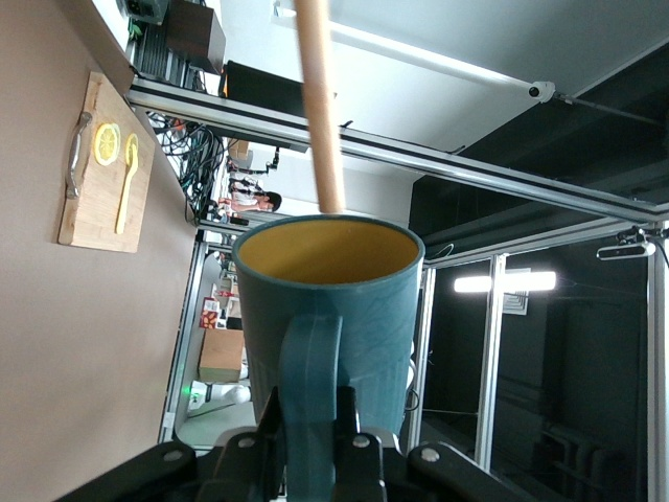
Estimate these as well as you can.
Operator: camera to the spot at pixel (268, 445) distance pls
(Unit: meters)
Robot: 0.119
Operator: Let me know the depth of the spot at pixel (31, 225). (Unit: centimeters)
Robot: 45.8
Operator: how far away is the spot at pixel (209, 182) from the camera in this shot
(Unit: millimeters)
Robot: 1664
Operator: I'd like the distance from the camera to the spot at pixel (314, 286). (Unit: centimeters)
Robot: 13.2
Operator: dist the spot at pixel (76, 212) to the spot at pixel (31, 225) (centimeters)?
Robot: 7.9
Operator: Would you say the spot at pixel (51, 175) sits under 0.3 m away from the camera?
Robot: No
